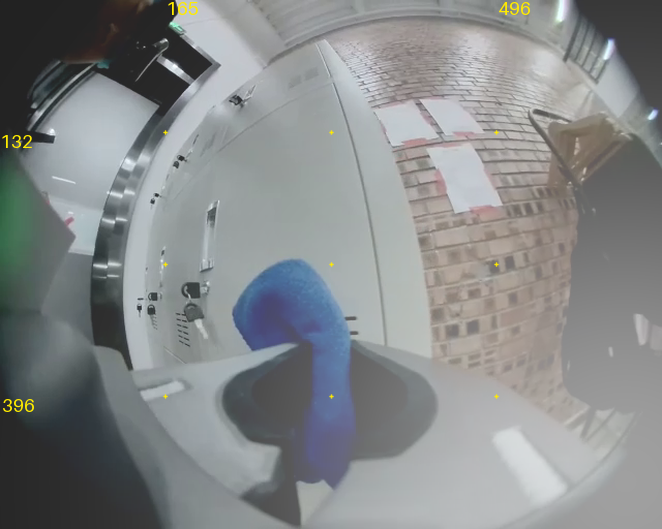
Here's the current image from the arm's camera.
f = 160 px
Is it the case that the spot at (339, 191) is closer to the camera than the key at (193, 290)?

yep

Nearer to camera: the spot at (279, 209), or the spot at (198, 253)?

spot at (279, 209)

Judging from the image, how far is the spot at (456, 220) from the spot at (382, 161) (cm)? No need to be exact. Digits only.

40

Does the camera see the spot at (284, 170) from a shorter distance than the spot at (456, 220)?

yep

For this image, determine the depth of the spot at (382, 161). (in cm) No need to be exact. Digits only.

12

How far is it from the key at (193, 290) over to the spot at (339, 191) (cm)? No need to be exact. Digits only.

22

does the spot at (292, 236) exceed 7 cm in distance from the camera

yep

